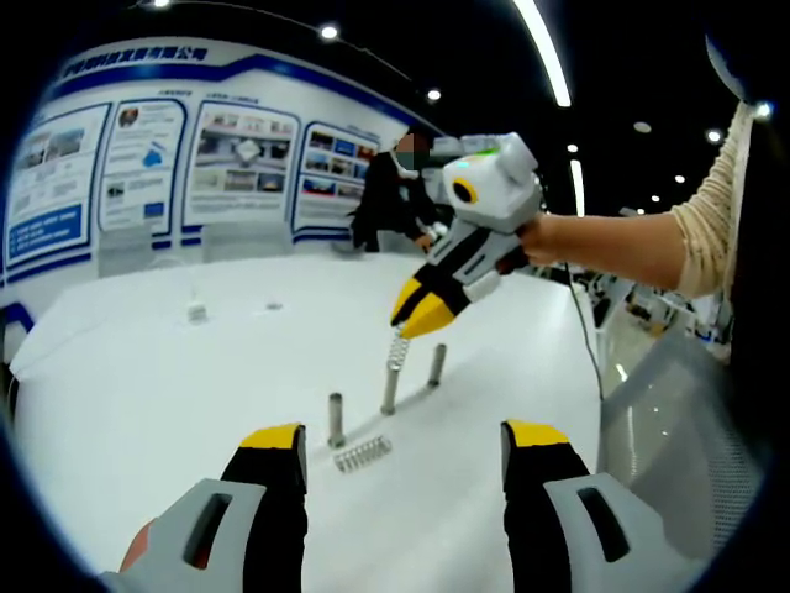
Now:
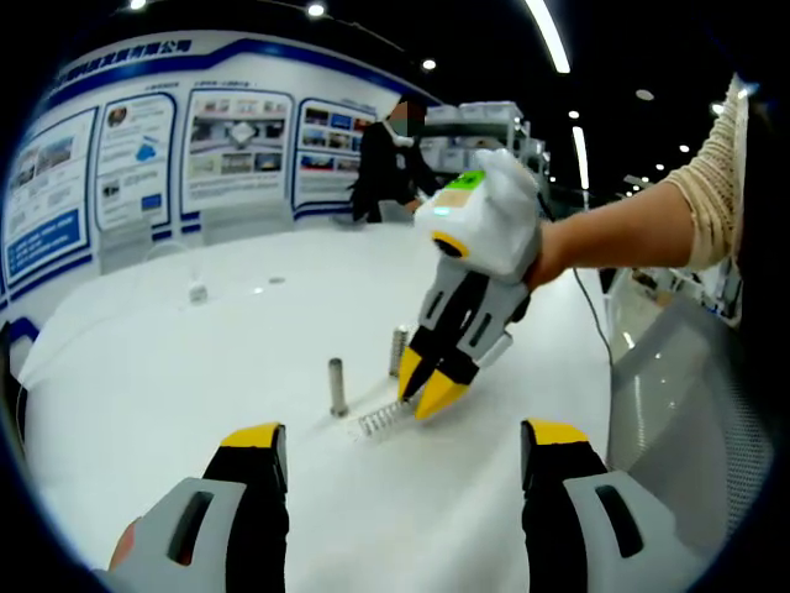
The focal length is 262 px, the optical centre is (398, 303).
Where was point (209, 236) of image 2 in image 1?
[208, 252]
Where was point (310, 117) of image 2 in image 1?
[315, 141]
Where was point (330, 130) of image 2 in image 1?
[333, 155]
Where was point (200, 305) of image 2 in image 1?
[198, 325]
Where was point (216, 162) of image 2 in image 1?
[220, 177]
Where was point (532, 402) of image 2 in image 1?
hidden
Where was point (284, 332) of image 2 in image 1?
[282, 361]
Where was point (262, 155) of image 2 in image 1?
[265, 175]
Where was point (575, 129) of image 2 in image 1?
[573, 162]
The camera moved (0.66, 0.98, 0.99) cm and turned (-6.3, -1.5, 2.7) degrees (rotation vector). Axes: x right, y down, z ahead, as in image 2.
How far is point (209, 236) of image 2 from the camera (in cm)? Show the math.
In image 1: (208, 252)
Lens distortion: too large to triangulate
Depth by eye ~ 80.7 cm
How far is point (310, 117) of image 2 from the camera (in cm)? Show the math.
In image 1: (315, 141)
Lens distortion: too large to triangulate
Depth by eye ~ 185.9 cm
